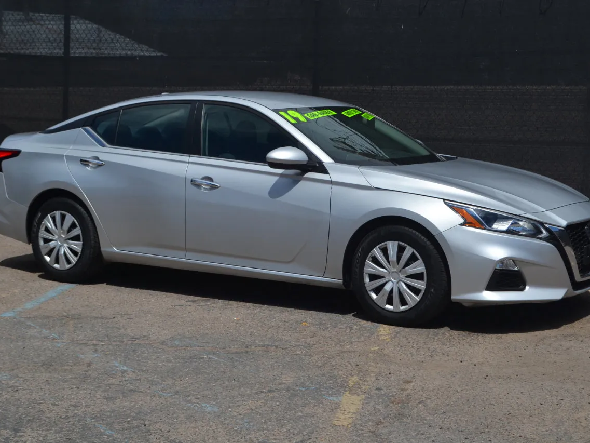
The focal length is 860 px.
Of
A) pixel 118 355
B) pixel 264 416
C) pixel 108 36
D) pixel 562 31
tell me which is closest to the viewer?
pixel 264 416

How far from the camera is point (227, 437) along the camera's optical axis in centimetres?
405

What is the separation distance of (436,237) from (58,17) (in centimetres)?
639

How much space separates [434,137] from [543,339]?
3.30m

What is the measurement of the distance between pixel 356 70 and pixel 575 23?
85.8 inches

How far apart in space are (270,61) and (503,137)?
2646mm

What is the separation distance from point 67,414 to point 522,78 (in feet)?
18.2

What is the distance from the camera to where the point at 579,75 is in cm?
790

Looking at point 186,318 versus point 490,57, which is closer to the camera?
point 186,318

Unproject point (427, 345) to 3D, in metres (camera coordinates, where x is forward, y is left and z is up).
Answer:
(5.54, -0.86, -0.80)

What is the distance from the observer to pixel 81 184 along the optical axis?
7022 mm

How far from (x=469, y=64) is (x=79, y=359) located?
490 cm

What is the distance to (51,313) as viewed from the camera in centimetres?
629

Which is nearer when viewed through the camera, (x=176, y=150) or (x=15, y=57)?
(x=176, y=150)

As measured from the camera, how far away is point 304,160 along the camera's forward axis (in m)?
6.09

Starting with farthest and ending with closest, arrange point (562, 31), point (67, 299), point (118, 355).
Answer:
point (562, 31), point (67, 299), point (118, 355)

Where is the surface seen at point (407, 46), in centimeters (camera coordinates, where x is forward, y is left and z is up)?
(855, -111, 174)

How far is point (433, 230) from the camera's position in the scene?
571 centimetres

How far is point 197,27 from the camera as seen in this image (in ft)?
31.5

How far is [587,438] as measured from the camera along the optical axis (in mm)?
4037

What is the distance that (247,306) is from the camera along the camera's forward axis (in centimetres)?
659

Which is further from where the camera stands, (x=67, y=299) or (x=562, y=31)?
(x=562, y=31)

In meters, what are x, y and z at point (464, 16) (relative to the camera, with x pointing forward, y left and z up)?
(8.30, -1.64, 1.98)
